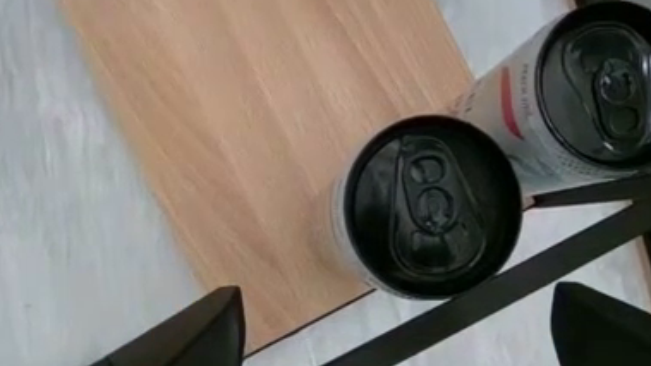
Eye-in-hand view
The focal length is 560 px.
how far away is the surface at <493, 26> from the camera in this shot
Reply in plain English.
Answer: The surface at <493, 26> sits 38.5 cm from the camera.
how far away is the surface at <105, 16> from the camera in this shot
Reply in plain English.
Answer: The surface at <105, 16> sits 31.7 cm from the camera.
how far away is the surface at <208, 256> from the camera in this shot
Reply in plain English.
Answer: The surface at <208, 256> sits 30.6 cm from the camera.
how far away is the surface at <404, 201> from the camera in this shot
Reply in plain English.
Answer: The surface at <404, 201> sits 16.2 cm from the camera.
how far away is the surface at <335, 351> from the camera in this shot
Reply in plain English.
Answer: The surface at <335, 351> sits 34.7 cm from the camera.
